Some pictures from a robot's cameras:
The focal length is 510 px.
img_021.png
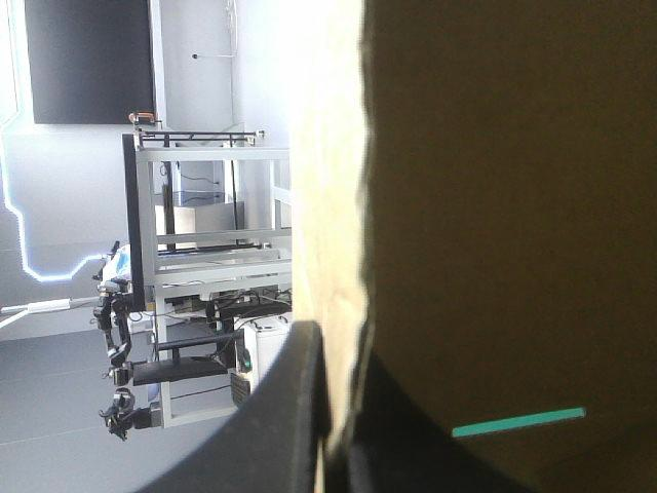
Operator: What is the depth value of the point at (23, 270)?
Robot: 4.35 m
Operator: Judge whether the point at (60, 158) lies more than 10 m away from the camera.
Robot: no
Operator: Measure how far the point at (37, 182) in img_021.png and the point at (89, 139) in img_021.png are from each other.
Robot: 0.55 m
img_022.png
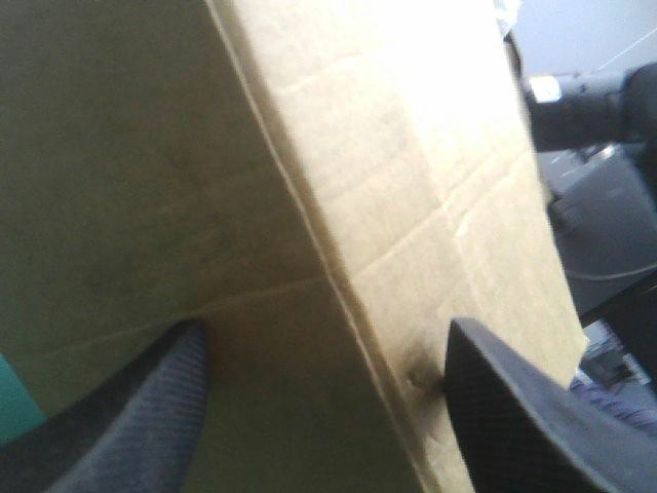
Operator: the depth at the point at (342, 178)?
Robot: 0.11 m
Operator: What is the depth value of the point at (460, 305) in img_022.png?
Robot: 0.14 m
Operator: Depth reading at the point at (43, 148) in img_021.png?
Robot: 4.24 m
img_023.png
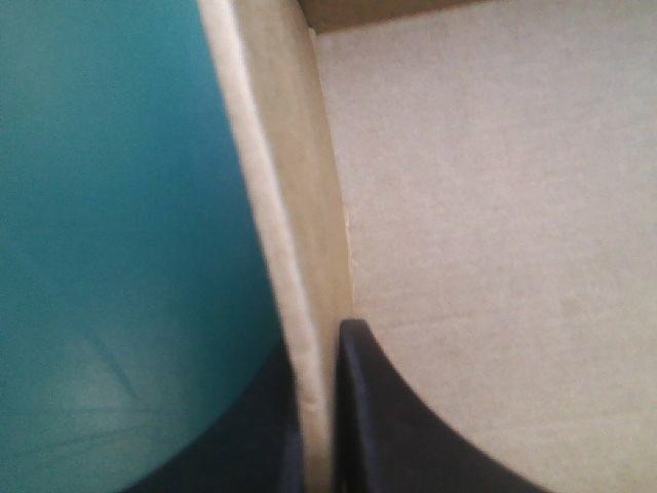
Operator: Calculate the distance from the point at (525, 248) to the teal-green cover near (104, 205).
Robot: 0.14 m
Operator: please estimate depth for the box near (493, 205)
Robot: 0.17 m
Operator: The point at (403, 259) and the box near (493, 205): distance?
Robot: 0.03 m
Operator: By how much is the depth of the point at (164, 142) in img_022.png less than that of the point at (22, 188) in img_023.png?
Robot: 0.08 m
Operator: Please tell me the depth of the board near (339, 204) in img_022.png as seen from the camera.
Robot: 0.11 m
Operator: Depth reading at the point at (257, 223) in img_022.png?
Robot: 0.10 m
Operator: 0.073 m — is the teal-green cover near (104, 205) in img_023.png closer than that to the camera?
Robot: no
